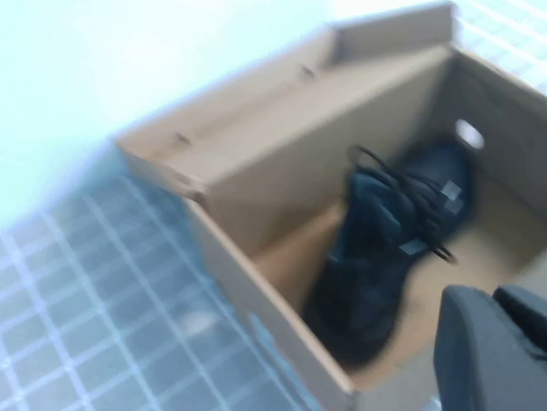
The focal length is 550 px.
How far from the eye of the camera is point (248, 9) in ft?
2.070

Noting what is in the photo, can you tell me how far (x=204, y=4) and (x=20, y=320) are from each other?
0.379 metres

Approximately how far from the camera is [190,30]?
60.7cm

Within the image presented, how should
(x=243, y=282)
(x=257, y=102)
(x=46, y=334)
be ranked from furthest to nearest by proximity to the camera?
(x=257, y=102), (x=46, y=334), (x=243, y=282)

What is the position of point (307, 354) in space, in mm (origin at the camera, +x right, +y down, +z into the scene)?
(22, 97, 355)

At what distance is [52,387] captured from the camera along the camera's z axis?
49.6 centimetres

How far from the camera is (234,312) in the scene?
1.728 ft

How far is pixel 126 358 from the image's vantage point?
50.8 centimetres

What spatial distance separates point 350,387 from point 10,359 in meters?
0.356

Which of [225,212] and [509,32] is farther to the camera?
[509,32]

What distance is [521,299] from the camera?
0.100 meters

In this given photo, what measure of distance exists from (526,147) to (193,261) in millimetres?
351

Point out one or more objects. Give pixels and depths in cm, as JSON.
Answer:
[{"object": "box", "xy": [287, 103], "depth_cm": 61.3}, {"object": "shoe", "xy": [384, 232], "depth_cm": 47.4}]

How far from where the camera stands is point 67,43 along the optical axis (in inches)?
21.41

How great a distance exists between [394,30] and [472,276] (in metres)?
0.293

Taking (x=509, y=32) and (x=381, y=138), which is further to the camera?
(x=509, y=32)

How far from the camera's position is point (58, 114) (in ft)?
1.921

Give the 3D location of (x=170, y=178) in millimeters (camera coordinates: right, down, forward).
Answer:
(-93, -24, 498)
